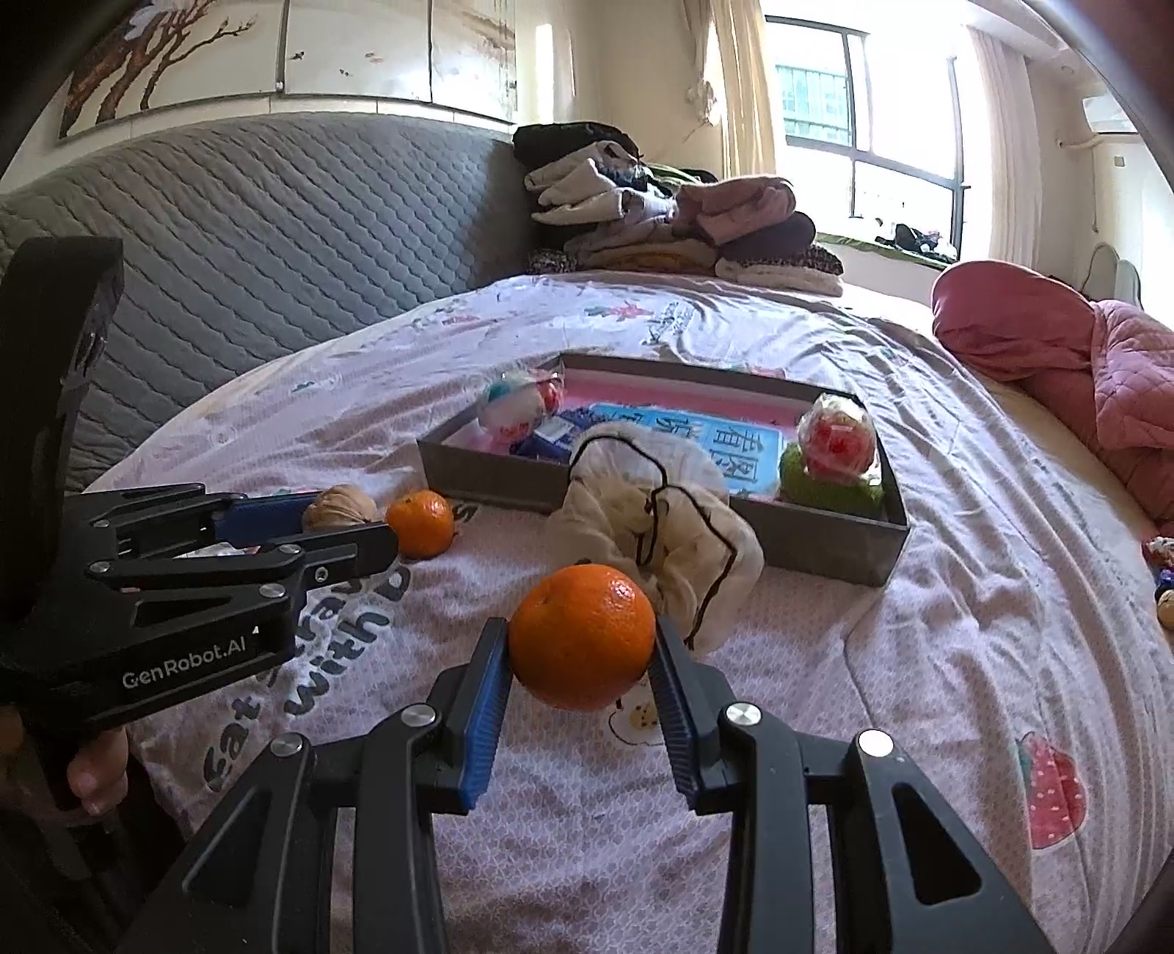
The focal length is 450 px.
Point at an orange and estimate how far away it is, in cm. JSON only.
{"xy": [585, 627], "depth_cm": 9.9}
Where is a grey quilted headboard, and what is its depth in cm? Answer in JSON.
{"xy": [271, 236], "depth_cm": 56.5}
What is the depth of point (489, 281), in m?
1.17
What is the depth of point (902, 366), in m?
0.49
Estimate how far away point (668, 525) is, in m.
0.19
